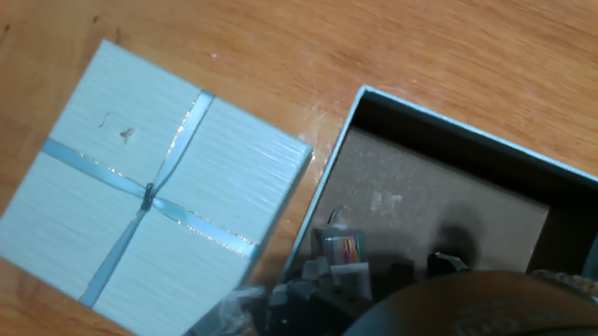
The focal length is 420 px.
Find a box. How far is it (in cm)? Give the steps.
Position in the image: (140, 218)
Edges: (90, 307), (211, 94)
Size in pixels = sqrt((211 - 90)^2 + (307 - 94)^2) = 245 px
True size: about 14.7 cm
Distance from the camera = focal length * true size / size in pixels = 420 * 14.7 / 245 = 25.2 cm
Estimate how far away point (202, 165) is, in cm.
25.9
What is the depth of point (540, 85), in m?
0.29
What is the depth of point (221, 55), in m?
0.30
